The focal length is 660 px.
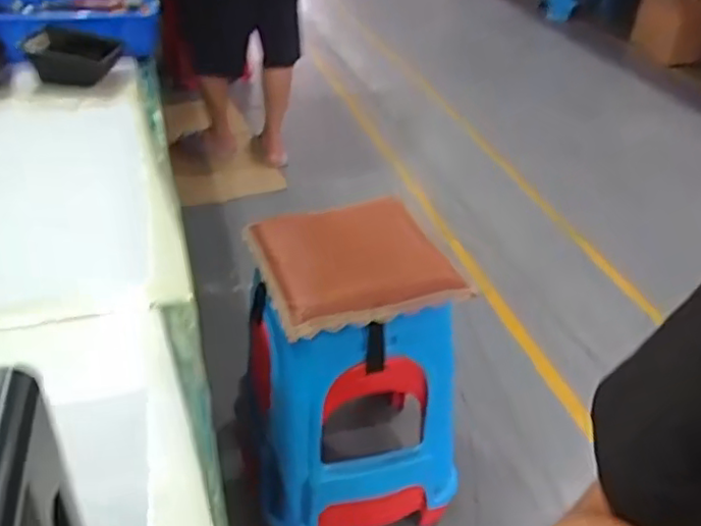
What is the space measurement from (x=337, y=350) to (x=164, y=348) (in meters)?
0.443

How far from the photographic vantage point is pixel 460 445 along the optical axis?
1328mm

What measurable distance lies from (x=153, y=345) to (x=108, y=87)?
65.1cm

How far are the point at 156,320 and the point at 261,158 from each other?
1.923 m

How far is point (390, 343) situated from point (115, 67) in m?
0.653

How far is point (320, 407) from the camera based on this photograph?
41.28 inches

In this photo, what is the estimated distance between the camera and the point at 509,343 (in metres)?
1.410

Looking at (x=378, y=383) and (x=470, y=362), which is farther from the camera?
(x=470, y=362)

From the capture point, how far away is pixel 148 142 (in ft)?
2.997

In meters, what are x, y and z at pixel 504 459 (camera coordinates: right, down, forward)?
(0.309, 0.395, 1.346)

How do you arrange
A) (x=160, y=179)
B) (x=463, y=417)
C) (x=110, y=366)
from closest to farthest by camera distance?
(x=110, y=366), (x=160, y=179), (x=463, y=417)

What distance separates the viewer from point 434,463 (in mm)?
1158

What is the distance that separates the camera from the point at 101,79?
3.554 feet

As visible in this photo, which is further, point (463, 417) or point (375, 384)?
point (463, 417)

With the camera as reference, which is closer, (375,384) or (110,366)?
(110,366)

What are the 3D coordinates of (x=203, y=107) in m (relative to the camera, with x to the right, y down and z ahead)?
(-0.584, -0.615, 2.605)

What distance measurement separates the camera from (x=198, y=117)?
2648mm

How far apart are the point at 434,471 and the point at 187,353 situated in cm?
70.7

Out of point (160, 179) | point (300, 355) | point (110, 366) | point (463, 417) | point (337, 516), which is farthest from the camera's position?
point (463, 417)

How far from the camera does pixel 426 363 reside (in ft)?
3.480

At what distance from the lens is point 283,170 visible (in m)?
2.507

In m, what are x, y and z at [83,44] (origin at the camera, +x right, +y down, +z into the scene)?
(-0.449, -0.367, 1.090)

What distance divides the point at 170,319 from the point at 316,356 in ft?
1.355
